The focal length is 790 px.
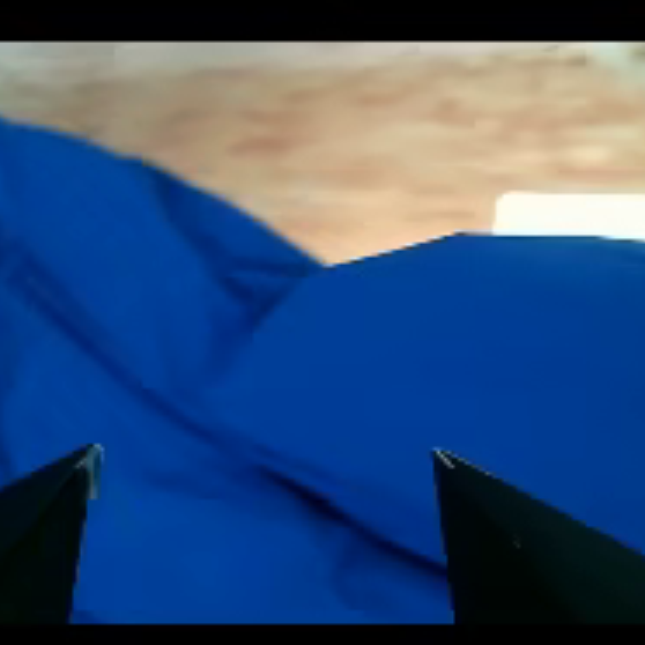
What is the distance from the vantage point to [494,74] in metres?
0.49

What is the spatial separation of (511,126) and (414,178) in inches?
2.40

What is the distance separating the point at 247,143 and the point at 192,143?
0.132ft

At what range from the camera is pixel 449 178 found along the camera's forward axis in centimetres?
48.1

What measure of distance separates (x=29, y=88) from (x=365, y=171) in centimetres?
28.3

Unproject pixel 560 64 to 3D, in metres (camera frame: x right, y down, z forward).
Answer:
(0.135, -0.147, 0.480)

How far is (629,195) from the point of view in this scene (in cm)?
45.1

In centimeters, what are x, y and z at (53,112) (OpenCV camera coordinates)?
(-19.9, -15.5, 58.7)

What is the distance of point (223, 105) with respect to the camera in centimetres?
53.6

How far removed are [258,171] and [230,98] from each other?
0.06 metres

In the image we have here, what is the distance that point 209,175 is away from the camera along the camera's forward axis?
52.5cm

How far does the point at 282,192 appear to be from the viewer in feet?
1.66

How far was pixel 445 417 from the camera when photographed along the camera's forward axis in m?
0.35

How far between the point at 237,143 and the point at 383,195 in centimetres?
10.7

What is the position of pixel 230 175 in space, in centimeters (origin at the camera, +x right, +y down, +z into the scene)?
(-6.0, -9.6, 52.1)

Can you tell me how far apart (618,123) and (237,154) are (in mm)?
226

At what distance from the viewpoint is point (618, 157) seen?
0.46 metres

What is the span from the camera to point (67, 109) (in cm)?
57.9
